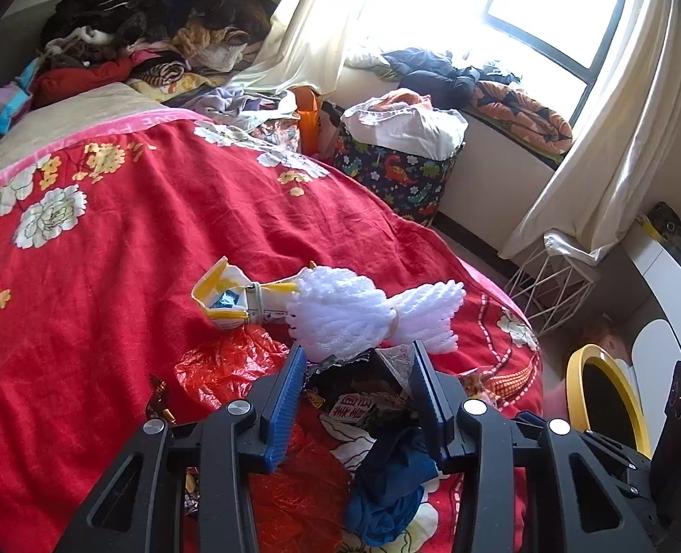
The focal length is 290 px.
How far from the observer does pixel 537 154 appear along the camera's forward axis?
1065 mm

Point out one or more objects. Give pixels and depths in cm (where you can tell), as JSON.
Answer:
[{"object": "white wire basket", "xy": [553, 284]}, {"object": "white foam net", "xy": [367, 313]}, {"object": "dinosaur-print laundry bag", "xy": [396, 170], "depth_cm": 105.1}, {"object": "red bedspread", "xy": [115, 275], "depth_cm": 17.6}, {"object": "dark snack wrapper", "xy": [353, 399], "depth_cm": 12.5}]

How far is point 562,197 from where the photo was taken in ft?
3.156

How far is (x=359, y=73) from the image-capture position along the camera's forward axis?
1.340 m

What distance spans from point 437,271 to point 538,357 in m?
0.181

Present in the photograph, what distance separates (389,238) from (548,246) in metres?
1.044

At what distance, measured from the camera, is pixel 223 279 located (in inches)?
7.13

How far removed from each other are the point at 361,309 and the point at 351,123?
105.2cm

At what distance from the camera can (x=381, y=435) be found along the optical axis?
0.400 feet

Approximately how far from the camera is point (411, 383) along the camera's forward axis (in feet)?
0.343

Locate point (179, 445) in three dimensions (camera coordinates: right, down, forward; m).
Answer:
(-0.047, 0.048, 0.064)

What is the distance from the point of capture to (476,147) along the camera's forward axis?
1.213 meters

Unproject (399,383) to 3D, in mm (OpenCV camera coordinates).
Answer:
(24, 43, 112)

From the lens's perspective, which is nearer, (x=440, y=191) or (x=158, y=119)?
(x=158, y=119)

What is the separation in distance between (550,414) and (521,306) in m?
1.162

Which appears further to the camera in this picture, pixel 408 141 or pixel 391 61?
pixel 391 61

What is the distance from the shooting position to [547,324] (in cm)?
114.9

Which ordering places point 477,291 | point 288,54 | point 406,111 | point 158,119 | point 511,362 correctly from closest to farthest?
point 511,362 → point 477,291 → point 158,119 → point 406,111 → point 288,54
